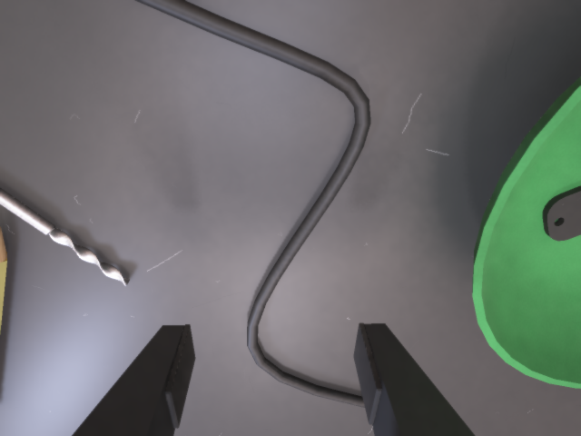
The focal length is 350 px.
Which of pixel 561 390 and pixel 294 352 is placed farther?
pixel 561 390

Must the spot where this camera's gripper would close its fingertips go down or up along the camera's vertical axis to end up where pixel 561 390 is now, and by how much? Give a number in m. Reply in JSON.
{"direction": "down", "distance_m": 0.061}

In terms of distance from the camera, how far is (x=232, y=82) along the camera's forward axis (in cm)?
11.5

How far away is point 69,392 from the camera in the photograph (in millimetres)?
189

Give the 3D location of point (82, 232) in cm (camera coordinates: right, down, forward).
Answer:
(-8.4, 0.6, 14.0)

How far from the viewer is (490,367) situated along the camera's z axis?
0.642 ft

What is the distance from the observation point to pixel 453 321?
0.18m

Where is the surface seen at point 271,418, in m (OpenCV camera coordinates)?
(-0.011, 0.120, 0.209)

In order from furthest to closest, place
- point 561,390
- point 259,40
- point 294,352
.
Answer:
1. point 561,390
2. point 294,352
3. point 259,40

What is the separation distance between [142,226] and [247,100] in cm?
6.6

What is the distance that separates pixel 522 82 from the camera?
0.394 ft

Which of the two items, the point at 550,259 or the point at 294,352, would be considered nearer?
the point at 550,259

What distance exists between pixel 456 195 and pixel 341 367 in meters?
0.11

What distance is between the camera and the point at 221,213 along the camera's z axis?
0.14 meters

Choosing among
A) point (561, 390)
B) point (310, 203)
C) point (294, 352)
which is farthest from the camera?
point (561, 390)

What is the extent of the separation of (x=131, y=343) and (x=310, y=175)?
0.12 meters

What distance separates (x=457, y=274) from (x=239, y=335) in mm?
108

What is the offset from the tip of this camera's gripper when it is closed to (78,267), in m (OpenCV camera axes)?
(-0.085, -0.021, 0.029)

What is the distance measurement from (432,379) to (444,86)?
160 mm

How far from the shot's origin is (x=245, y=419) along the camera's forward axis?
0.684ft

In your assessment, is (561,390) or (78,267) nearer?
(78,267)

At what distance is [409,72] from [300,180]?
5.3 cm

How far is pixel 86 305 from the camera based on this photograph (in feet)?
0.52

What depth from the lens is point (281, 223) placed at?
0.470 ft

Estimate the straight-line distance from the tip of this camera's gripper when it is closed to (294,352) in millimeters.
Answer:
69

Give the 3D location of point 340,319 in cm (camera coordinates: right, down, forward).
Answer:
(2.5, 5.0, 17.2)

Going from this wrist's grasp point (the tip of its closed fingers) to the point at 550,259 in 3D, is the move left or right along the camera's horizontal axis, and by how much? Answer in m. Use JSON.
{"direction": "right", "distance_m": 0.120}
